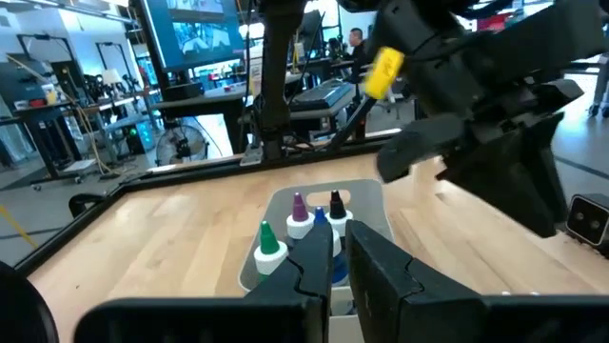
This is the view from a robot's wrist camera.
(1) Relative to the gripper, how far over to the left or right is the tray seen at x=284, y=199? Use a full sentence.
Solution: The left/right gap between the gripper fingers and the tray seen at x=284, y=199 measures 0.040m to the left.
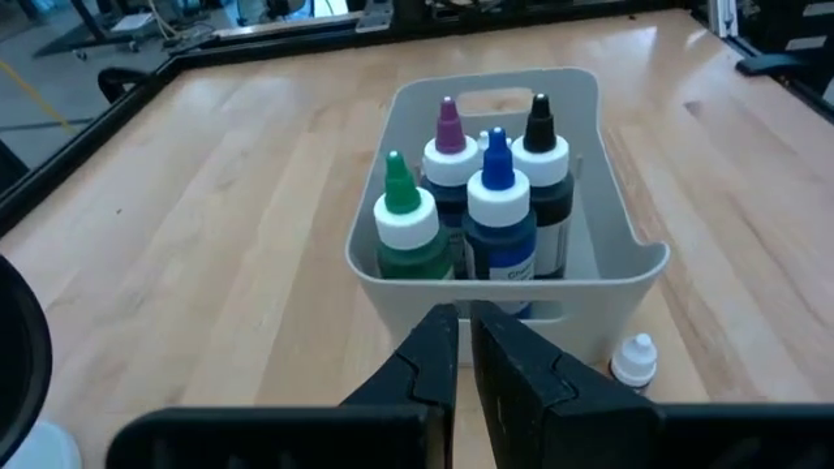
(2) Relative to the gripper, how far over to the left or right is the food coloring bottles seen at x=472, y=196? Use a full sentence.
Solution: The left/right gap between the gripper fingers and the food coloring bottles seen at x=472, y=196 measures 0.012m to the right.
